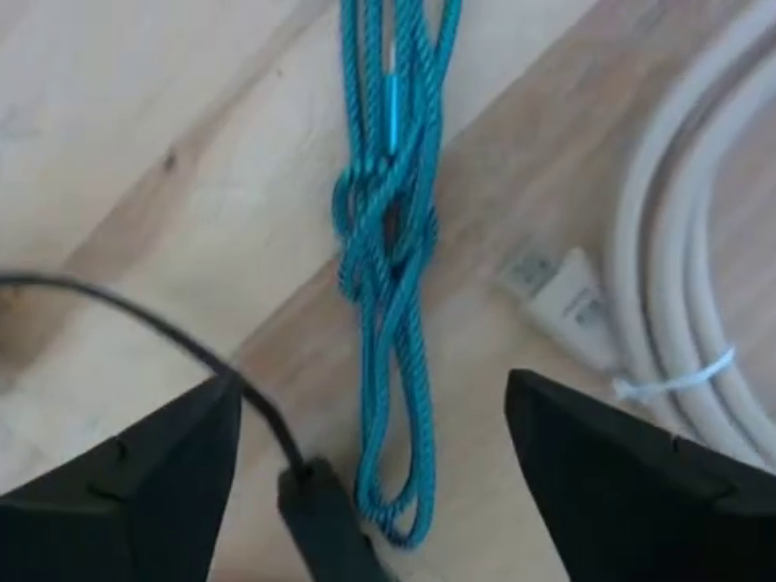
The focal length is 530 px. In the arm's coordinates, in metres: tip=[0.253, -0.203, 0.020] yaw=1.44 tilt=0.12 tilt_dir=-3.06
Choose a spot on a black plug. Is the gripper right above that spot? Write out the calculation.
Black plug: at (316, 510)
Where the gripper would land: (365, 349)
Offset right in the image ~ -0.012 m
Offset up in the image ~ -0.039 m
Image right, in the arm's axes = (cos(yaw), sin(yaw)) = (cos(1.44), sin(1.44)) = (0.130, 0.991)
Image up, in the arm's axes = (-sin(yaw), cos(yaw)) = (-0.991, 0.130)
Move = offset right * image right + offset up * image up = -0.012 * (0.130, 0.991) + (-0.039) * (-0.991, 0.130) = (0.037, -0.017) m
Goal = tip + move = (0.253, -0.203) + (0.037, -0.017) = (0.290, -0.220) m
Distance to move = sqrt(0.037**2 + (-0.017)**2) = 0.041 m
Lined up (within 0.02 m)? 0.041 >= 0.02, so no
